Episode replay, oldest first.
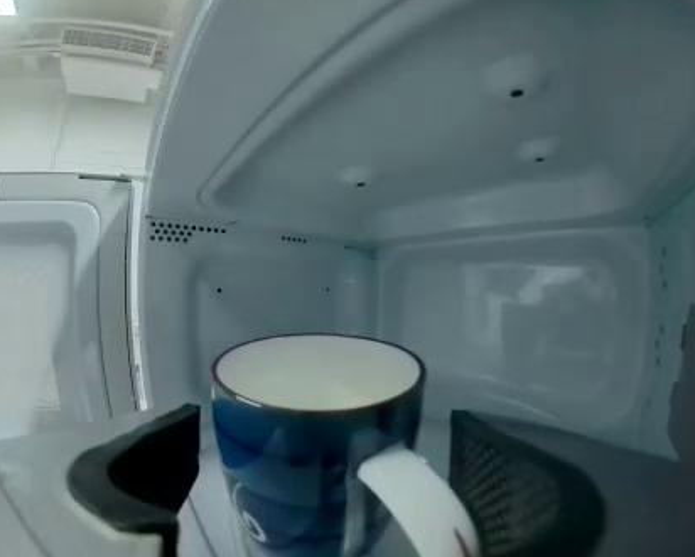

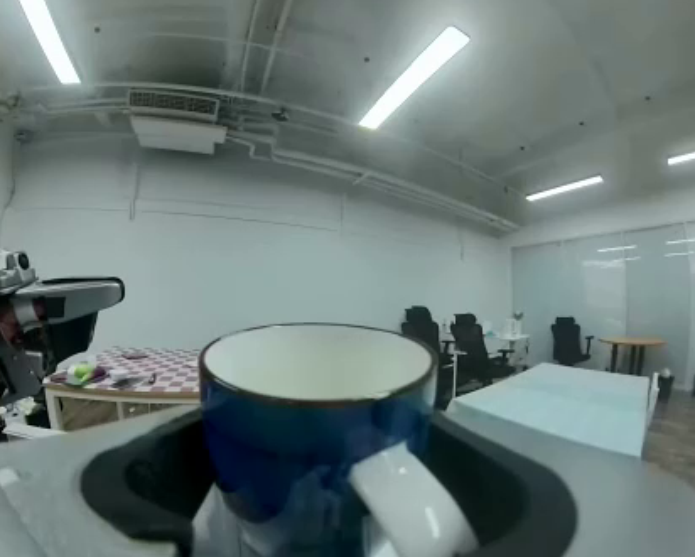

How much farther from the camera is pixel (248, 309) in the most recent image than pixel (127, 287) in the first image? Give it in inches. 110.9 inches.
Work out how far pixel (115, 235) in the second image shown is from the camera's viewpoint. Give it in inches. 90.7 inches.
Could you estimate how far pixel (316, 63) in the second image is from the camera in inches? 93.1 inches.
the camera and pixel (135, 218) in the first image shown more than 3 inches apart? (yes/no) Yes.
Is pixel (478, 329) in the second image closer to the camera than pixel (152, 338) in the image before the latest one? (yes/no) No.
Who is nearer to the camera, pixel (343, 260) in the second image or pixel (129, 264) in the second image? Pixel (129, 264) in the second image.
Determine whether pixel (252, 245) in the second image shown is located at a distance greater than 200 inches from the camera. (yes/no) No.
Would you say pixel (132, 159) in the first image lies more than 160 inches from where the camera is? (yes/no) No.
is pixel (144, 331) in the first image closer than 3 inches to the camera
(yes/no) No.
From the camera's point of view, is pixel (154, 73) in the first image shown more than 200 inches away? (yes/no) No.
